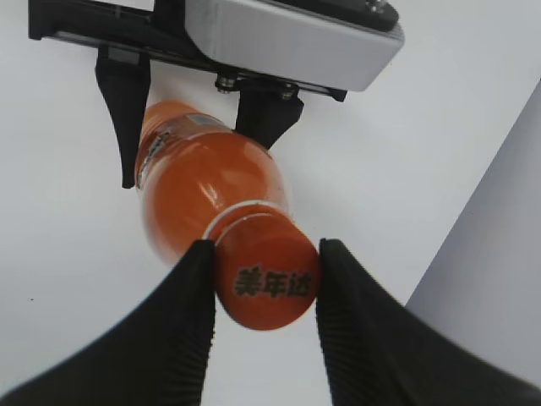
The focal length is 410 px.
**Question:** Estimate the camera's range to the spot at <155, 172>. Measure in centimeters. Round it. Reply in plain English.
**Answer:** It's 16 cm away.

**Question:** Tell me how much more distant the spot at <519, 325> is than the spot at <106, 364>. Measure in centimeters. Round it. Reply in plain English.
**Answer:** Approximately 41 cm.

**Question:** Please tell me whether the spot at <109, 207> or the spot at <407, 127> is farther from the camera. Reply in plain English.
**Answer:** I think the spot at <407, 127>.

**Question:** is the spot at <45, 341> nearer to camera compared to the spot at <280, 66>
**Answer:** no

